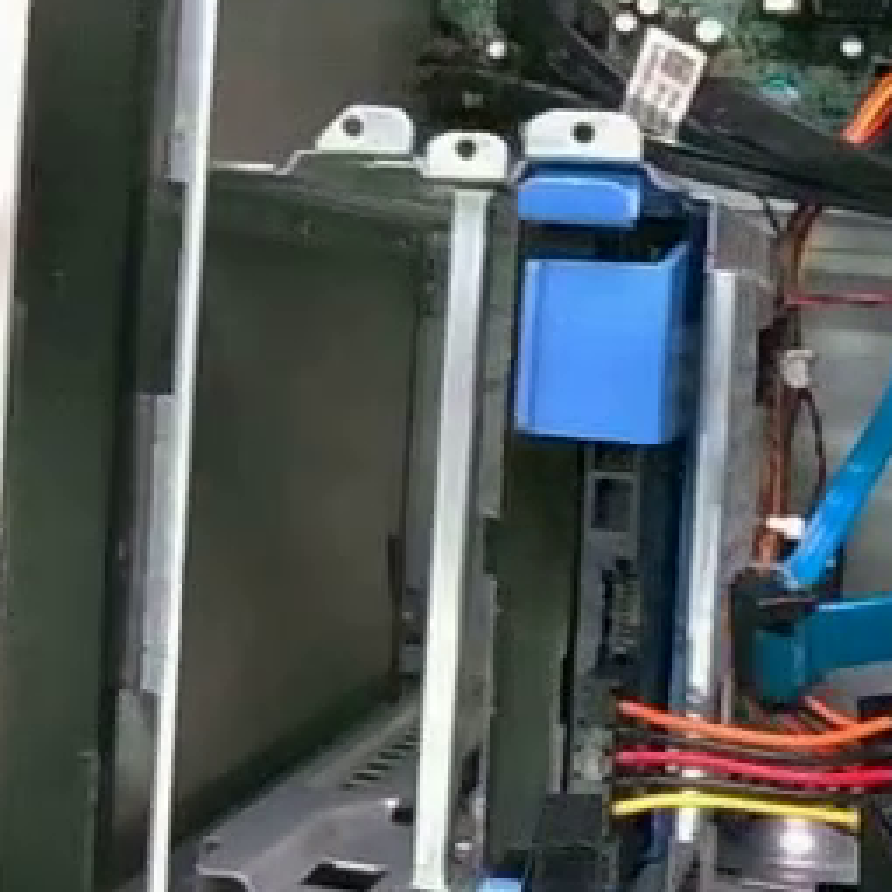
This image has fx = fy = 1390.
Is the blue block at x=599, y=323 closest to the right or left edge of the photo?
Right
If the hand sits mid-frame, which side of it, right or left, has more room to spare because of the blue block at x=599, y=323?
Left
